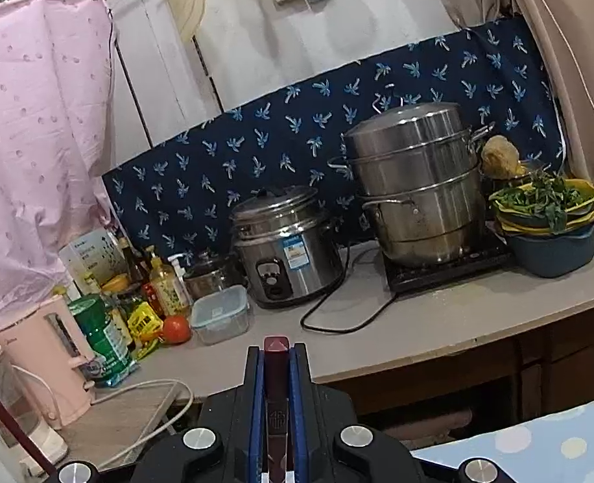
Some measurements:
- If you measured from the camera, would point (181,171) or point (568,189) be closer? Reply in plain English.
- It looks like point (568,189) is nearer.
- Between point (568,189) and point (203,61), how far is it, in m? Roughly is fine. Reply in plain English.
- Just about 1.12 metres.
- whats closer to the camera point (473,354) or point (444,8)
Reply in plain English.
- It's point (473,354).
